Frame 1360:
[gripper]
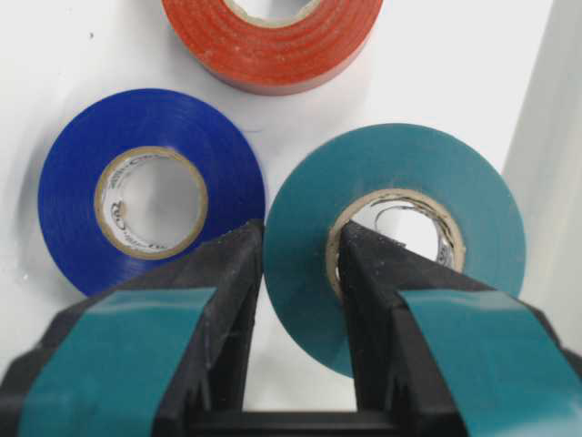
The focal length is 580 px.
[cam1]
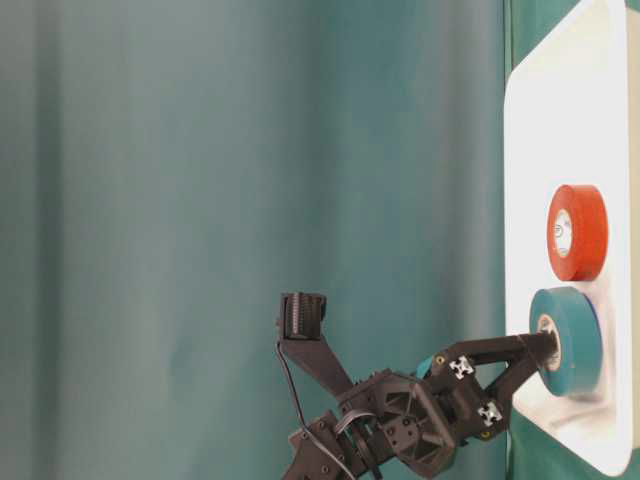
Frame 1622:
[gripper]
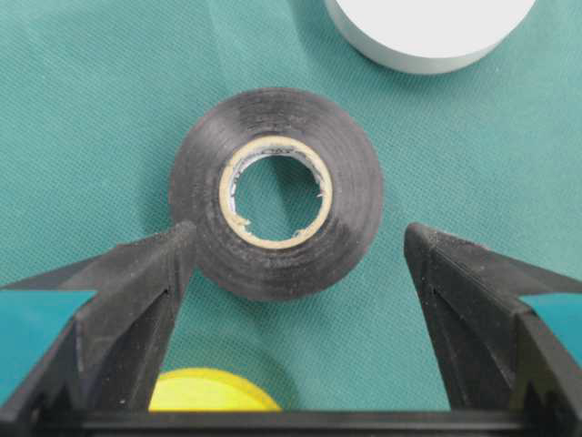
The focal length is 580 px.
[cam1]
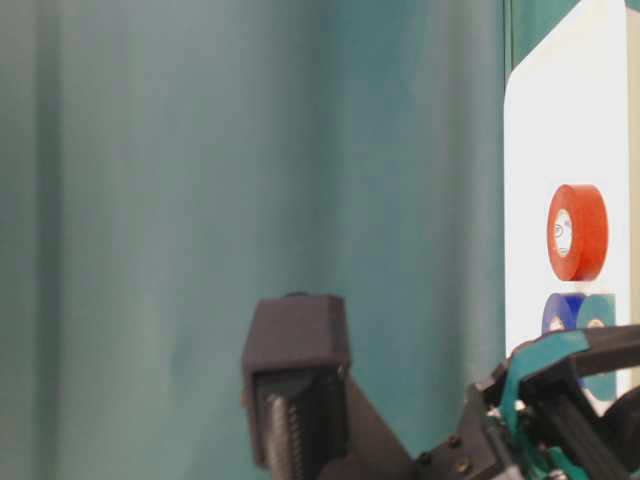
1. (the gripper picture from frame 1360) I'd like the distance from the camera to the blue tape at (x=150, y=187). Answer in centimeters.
20.7
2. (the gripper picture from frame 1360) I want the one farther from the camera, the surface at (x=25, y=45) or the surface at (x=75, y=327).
surface at (x=25, y=45)
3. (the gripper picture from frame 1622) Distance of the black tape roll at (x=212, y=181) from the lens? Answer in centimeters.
18.8
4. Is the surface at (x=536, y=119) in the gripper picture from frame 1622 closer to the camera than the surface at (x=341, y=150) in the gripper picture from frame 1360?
No.
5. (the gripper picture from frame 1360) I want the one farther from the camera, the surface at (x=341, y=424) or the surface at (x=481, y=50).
surface at (x=481, y=50)
